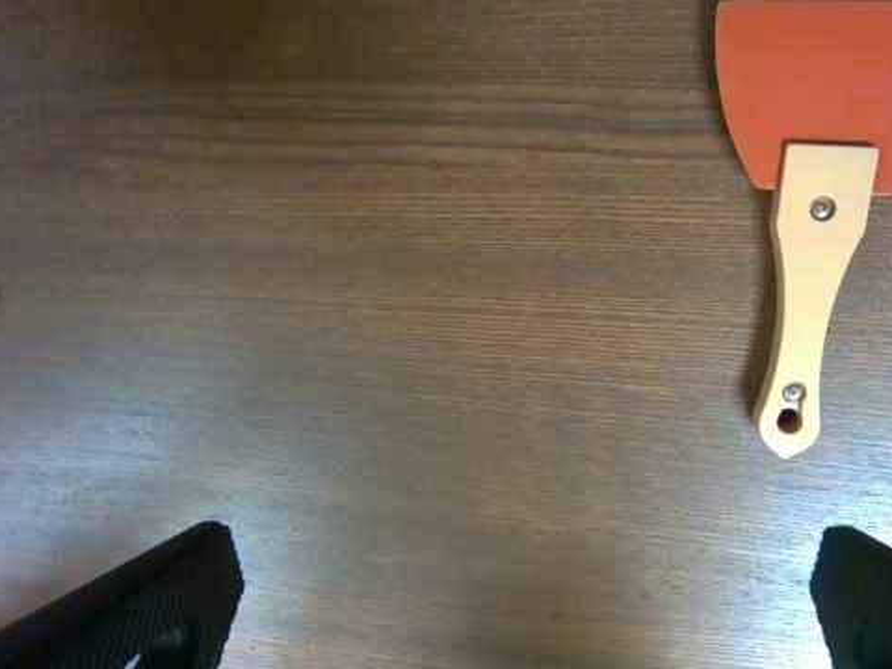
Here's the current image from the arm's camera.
Forward gap along the gripper's pointing direction between gripper tips and the orange scraper?
18.1 centimeters.

Sideways distance, fingertips to the orange scraper?
12.5 centimeters to the right.

How far above or below the gripper's pointing line does the orange scraper sit in the in-hand camera?
6.6 centimeters up.

